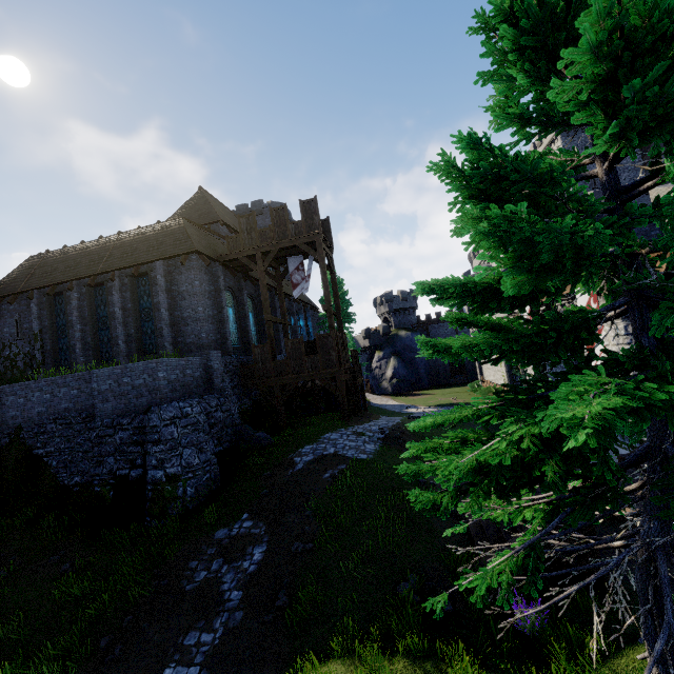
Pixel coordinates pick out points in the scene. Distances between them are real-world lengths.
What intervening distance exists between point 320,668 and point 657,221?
29.3 feet

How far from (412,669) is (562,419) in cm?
640

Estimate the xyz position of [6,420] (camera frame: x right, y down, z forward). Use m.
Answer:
(-15.38, 3.90, 15.70)

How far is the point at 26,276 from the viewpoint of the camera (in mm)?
21953

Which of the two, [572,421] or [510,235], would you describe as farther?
[510,235]

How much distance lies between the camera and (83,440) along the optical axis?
1450 cm

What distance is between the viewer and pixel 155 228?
69.9 ft

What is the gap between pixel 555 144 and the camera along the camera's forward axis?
53344mm

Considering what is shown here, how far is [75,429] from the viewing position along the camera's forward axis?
48.3 ft

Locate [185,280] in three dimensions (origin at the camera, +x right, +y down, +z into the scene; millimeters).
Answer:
(-8646, -3224, 19281)

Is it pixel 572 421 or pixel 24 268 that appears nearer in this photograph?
pixel 572 421

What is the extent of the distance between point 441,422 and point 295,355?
15983 mm

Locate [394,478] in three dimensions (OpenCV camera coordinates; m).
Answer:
(1.98, 4.90, 11.65)

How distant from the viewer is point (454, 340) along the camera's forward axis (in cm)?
425

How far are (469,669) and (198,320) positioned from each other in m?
18.0

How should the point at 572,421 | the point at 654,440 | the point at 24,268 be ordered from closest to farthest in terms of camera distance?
the point at 572,421 → the point at 654,440 → the point at 24,268

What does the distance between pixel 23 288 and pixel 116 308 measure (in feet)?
23.2

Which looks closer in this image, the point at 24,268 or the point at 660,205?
the point at 660,205

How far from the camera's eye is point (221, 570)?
30.7 ft

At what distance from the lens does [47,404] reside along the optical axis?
50.1 feet

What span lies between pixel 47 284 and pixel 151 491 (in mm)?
15902

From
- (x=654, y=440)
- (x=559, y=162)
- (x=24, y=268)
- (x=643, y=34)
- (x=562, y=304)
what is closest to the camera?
(x=643, y=34)

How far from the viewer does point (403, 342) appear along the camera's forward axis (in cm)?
5791
